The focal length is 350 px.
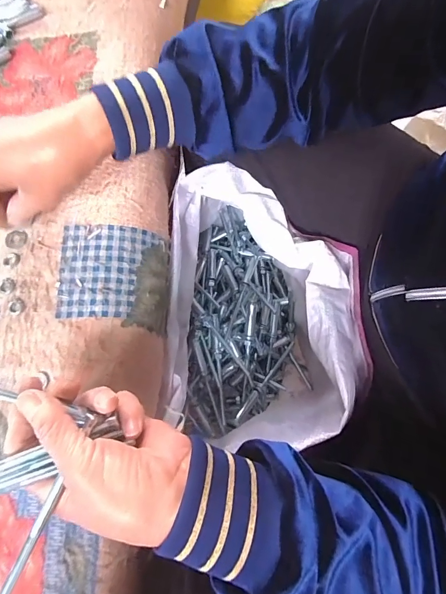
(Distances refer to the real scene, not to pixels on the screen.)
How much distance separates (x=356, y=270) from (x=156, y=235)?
229 mm

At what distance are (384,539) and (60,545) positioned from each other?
0.215 m

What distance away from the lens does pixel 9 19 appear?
37.6cm

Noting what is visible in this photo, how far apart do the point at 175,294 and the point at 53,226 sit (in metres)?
0.134

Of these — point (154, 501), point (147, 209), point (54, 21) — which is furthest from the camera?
point (54, 21)

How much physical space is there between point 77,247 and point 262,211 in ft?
0.659

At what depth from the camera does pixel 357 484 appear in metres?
0.267

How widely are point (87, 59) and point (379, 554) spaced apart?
498mm

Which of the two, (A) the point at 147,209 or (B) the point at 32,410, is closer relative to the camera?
(B) the point at 32,410

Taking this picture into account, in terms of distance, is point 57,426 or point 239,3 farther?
point 239,3

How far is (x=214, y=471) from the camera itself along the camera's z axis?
0.751 feet

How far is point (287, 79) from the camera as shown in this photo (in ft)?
0.839

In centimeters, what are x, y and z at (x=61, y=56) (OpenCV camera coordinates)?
(-18.0, -26.9, 36.8)

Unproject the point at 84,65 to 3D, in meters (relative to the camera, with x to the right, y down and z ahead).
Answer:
(-0.150, -0.251, 0.358)

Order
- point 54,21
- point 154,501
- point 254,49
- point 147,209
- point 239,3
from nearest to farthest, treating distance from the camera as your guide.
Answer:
point 154,501 < point 254,49 < point 147,209 < point 54,21 < point 239,3

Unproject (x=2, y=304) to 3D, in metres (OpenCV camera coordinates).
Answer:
(-0.193, 0.005, 0.312)

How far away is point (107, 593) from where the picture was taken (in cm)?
26.3

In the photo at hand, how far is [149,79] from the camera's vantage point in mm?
243

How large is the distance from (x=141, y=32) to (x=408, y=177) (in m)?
0.327

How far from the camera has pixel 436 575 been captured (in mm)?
230

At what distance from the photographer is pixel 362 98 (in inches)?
9.77

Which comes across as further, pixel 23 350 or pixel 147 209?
pixel 147 209

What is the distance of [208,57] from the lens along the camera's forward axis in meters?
0.237
